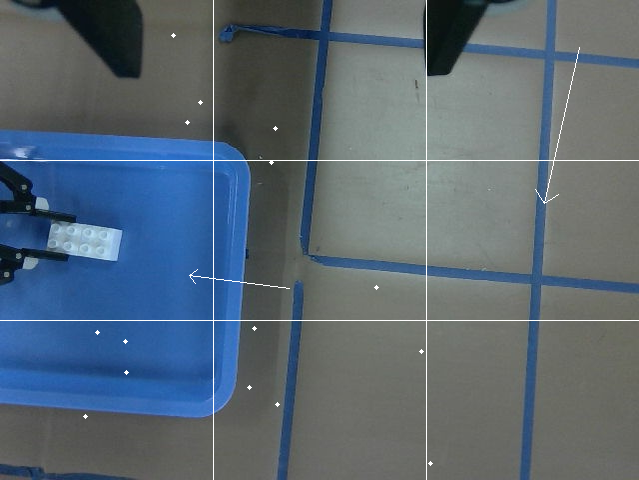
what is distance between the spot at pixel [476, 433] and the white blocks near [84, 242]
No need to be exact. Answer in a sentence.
The 3D distance between the spot at pixel [476, 433] and the white blocks near [84, 242] comes to 438 millimetres.
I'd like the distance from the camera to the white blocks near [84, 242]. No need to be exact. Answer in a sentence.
The distance between the lens and the white blocks near [84, 242] is 461 millimetres.
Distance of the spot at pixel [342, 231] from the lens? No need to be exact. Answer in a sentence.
The scene depth at the spot at pixel [342, 231] is 482 millimetres.
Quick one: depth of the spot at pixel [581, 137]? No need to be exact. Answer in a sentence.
The scene depth at the spot at pixel [581, 137] is 489 millimetres.
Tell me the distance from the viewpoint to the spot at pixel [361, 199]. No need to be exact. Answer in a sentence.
The spot at pixel [361, 199] is at a depth of 485 millimetres.
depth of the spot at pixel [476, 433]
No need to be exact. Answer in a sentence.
The range from the camera to the spot at pixel [476, 433] is 468 millimetres.
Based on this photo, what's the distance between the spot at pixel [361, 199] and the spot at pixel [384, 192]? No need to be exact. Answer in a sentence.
The real-world distance between the spot at pixel [361, 199] and the spot at pixel [384, 192] is approximately 24 millimetres.
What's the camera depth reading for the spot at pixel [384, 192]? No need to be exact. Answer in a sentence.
From where the picture was taken, the spot at pixel [384, 192] is about 486 millimetres away.
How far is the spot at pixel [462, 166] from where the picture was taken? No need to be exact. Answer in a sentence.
The depth of the spot at pixel [462, 166] is 488 millimetres.
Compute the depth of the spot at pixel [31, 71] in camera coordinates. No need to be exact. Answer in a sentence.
The distance between the camera and the spot at pixel [31, 71] comes out to 497 millimetres.
